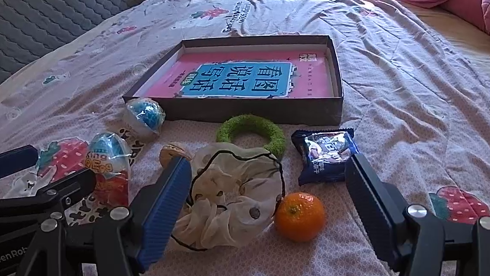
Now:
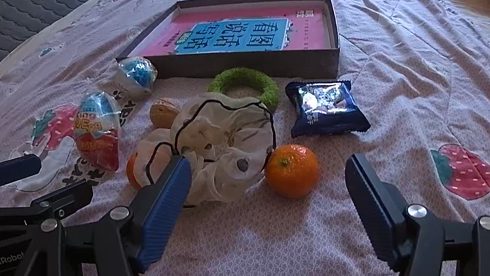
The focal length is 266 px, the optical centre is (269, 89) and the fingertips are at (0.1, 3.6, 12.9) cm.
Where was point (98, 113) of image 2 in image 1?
[109, 155]
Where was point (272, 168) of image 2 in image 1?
[282, 215]
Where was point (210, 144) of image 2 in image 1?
[221, 191]
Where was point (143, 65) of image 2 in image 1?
[152, 108]
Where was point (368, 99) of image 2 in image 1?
[370, 146]
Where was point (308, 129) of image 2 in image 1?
[314, 178]
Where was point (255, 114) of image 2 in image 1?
[265, 164]
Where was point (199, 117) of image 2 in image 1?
[211, 166]
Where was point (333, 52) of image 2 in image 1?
[336, 100]
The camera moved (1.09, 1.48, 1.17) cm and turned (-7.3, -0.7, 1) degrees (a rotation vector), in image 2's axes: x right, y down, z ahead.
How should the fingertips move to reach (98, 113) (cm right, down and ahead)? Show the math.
Match in image 1: (109, 155)
Lens distortion: too large to triangulate
Depth by eye ≈ 20.8 cm
Right of the camera ≈ -15.9 cm
Down from the camera ≈ 2.2 cm
From the fingertips = (right, down, depth) - fingertips = (-15.9, 2.2, 20.8) - (0.1, 3.6, 12.9) = (-16.0, -1.4, 7.9) cm
If I closed now, would that point be between the fingertips? no
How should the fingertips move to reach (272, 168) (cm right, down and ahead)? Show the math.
Match in image 1: (282, 215)
Lens distortion: large, but it has little effect on this depth
Corrected for the turn = (282, 215) rotated by (7.3, 0.7, -1) degrees = (286, 175)
Shift in x = 286 - 272 = 14 px
Pixels from centre = 286 - 269 = 17 px
Depth = (focal length × move right - pixels from centre × move ahead) / shift = (266 × 1.09 - 17 × 1.17) / 14 = (289.94 - 19.89) / 14 = 270.05 / 14 = 19.3 cm
Right of the camera ≈ 0.2 cm
Down from the camera ≈ 5.9 cm
From the fingertips = (right, down, depth) - fingertips = (0.2, 5.9, 19.3) - (0.1, 3.6, 12.9) = (0.1, 2.3, 6.4) cm
If I closed now, would that point be between the fingertips? no
